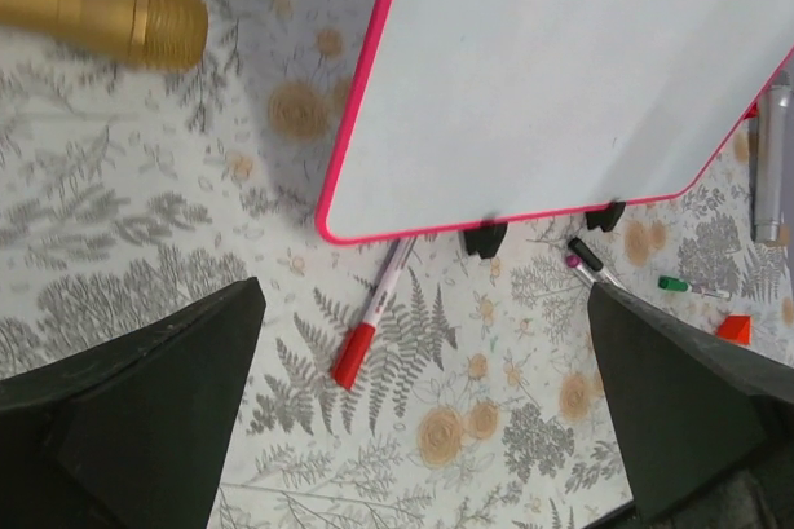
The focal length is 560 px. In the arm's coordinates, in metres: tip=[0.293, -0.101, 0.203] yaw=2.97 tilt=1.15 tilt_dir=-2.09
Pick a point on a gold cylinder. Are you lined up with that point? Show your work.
Gold cylinder: pixel (48, 5)
Where the gripper would land if it went straight down: (210, 302)
Offset right in the picture ≈ -0.088 m
Offset up in the picture ≈ 0.127 m
Picture right, in the arm's axes = (cos(yaw), sin(yaw)) = (cos(2.97), sin(2.97)) = (-0.985, 0.171)
Picture up, in the arm's axes = (-sin(yaw), cos(yaw)) = (-0.171, -0.985)
Move = offset right * picture right + offset up * picture up = -0.088 * (-0.985, 0.171) + 0.127 * (-0.171, -0.985) = (0.065, -0.140) m
New position = tip + move = (0.293, -0.101) + (0.065, -0.140) = (0.358, -0.241) m
Distance to move = sqrt(0.065^2 + (-0.140)^2) = 0.154 m
Lined up (within 0.02 m)? 0.154 >= 0.02, so no
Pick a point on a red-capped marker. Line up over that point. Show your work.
Red-capped marker: pixel (369, 320)
Where the gripper would land if it went straight down: (210, 302)
Offset right in the picture ≈ 0.096 m
Offset up in the picture ≈ -0.009 m
Picture right, in the arm's axes = (cos(yaw), sin(yaw)) = (cos(2.97), sin(2.97)) = (-0.985, 0.171)
Picture up, in the arm's axes = (-sin(yaw), cos(yaw)) = (-0.171, -0.985)
Move = offset right * picture right + offset up * picture up = 0.096 * (-0.985, 0.171) + (-0.009) * (-0.171, -0.985) = (-0.093, 0.025) m
New position = tip + move = (0.293, -0.101) + (-0.093, 0.025) = (0.200, -0.076) m
Distance to move = sqrt((-0.093)^2 + 0.025^2) = 0.096 m
Lined up to begin with (within 0.02 m)? 0.096 >= 0.02, so no
